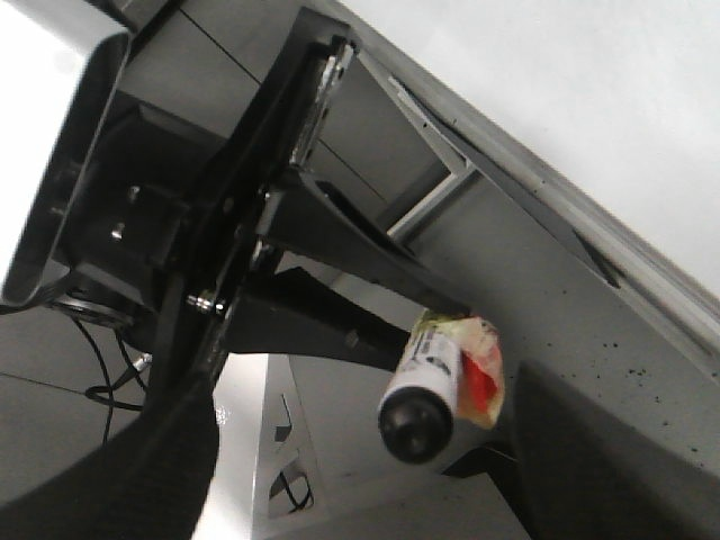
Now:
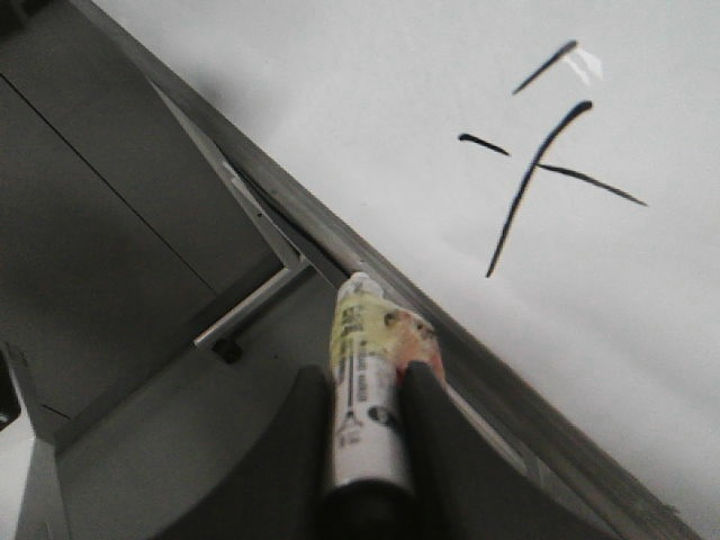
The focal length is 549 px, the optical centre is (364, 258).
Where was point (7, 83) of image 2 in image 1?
[198, 29]
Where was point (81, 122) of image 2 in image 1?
[261, 55]
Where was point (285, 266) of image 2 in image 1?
[451, 172]
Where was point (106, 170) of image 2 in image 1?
hidden
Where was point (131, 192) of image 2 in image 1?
hidden
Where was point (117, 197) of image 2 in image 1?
hidden
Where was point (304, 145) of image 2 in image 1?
[482, 73]
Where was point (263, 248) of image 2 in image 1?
[429, 155]
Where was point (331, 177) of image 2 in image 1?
[511, 103]
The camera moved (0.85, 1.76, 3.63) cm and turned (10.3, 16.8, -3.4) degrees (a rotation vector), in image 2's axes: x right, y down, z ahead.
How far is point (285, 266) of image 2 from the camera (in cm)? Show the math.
Same point in image 1: (451, 172)
Lens distortion: small
Corrected for the turn = (451, 172) rotated by (-10.3, -16.8, 3.4) degrees = (290, 273)
Disparity in y = 273 - 266 = 7 px, too small to triangulate
Depth by eye ≈ 138.7 cm
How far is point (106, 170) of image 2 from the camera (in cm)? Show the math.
Same point in image 1: hidden, so can't triangulate
Depth by eye ≈ 100.6 cm
